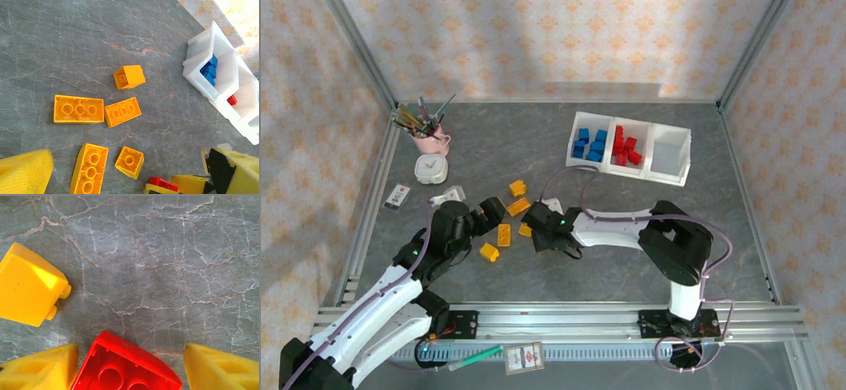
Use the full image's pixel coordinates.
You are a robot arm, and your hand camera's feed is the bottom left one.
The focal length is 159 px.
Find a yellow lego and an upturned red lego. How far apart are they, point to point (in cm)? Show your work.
Yellow lego: pixel (30, 291), depth ≈ 7.9 cm
Upturned red lego: pixel (125, 365), depth ≈ 8.3 cm
Gap in the image plane ≈ 6.2 cm
Depth gap = 8.3 - 7.9 = 0.4 cm
Total distance = √(gap in the image plane² + depth gap²) = √(6.2² + 0.4²) = 6.2 cm
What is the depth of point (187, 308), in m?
0.097
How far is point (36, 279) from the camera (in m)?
0.078
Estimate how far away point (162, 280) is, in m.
0.098
